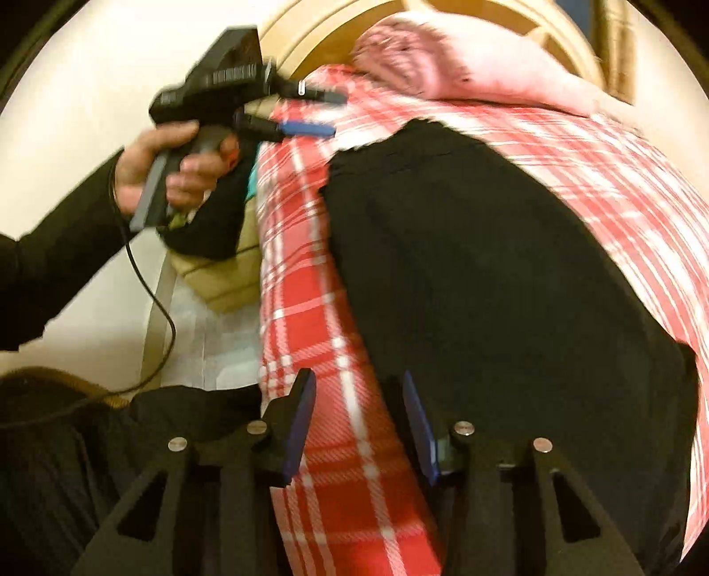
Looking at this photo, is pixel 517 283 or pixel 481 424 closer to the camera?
pixel 481 424

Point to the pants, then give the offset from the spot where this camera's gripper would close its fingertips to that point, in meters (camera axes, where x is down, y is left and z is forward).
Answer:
(488, 265), offset (-0.061, -0.081, 0.027)

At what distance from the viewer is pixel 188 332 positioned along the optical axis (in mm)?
925

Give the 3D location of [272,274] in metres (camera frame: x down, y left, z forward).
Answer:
(-0.026, 0.074, 0.232)

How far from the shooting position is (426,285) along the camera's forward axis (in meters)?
0.159

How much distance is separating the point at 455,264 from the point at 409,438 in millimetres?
107

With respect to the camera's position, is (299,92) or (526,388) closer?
(526,388)

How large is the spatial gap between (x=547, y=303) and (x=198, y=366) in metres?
1.017

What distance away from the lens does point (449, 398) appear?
0.418 feet

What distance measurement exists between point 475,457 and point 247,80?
0.246 metres

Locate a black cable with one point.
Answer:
[173, 332]

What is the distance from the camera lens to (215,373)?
830mm

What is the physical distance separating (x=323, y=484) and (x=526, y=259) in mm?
187

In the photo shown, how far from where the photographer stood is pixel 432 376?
0.136 meters

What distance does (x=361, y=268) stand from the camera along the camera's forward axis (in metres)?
0.182

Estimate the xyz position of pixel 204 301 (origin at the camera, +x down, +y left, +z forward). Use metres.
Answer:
(-0.009, 0.531, 0.849)

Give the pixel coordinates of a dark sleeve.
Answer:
(58, 265)

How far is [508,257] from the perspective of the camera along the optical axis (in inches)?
6.14

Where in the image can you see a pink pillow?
(478, 66)

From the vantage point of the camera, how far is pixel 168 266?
3.409 ft

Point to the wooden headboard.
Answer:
(310, 26)

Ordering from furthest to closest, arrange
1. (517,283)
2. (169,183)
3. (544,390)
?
1. (169,183)
2. (517,283)
3. (544,390)
